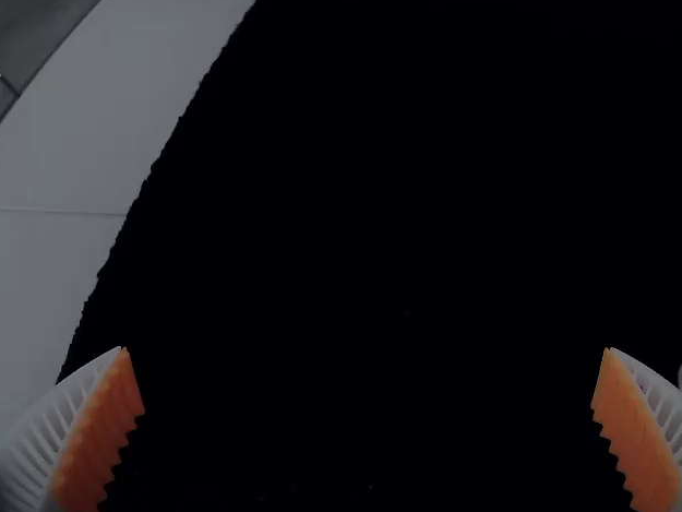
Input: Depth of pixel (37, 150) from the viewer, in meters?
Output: around 0.380 meters
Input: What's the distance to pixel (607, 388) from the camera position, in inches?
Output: around 4.3 inches
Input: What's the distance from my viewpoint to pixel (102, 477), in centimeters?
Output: around 9.7 centimeters
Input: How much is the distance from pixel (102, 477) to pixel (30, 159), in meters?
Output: around 0.350 meters
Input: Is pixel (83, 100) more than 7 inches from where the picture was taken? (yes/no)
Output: yes
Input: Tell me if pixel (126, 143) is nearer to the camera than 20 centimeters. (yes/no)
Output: no
